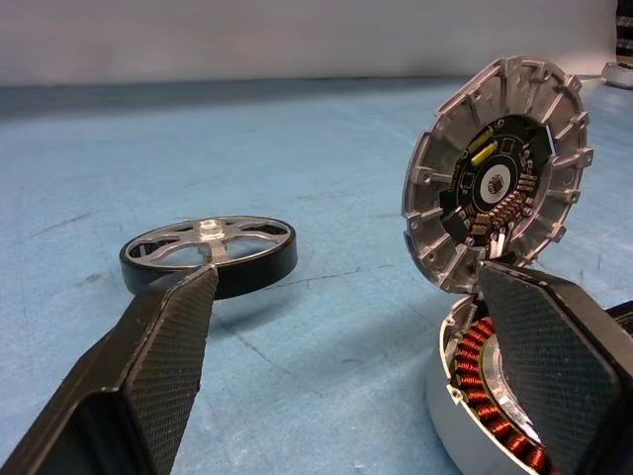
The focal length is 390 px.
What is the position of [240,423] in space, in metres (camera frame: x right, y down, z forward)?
(-0.029, 0.068, 0.146)

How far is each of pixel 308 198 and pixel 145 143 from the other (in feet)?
0.605

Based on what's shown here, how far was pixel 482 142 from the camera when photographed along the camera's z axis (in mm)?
140

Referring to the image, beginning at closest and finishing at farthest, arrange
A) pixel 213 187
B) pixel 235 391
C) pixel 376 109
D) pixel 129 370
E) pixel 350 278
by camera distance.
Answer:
pixel 129 370 → pixel 235 391 → pixel 350 278 → pixel 213 187 → pixel 376 109

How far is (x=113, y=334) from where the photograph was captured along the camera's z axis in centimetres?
6.8

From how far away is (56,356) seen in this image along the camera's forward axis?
0.165 m

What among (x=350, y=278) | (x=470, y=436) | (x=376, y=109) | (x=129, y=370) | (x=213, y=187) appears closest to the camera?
(x=129, y=370)

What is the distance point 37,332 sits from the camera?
0.572ft

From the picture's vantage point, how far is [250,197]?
29.8cm

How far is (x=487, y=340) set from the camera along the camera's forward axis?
0.148 m

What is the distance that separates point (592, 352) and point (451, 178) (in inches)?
3.36

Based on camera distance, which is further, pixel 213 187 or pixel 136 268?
pixel 213 187

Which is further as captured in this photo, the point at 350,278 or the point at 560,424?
the point at 350,278

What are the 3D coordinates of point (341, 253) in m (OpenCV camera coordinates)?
(0.014, 0.007, 0.246)

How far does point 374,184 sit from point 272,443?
0.782ft

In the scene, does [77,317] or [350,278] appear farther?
[350,278]

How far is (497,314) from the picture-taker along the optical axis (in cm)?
9.1

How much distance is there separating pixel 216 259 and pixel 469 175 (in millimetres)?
112

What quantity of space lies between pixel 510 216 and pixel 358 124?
35.0 cm

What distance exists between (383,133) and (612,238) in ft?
0.846

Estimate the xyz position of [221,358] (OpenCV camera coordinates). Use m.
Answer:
(-0.043, 0.051, 0.171)

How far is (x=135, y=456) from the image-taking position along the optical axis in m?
0.064

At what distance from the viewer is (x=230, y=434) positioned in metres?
0.142
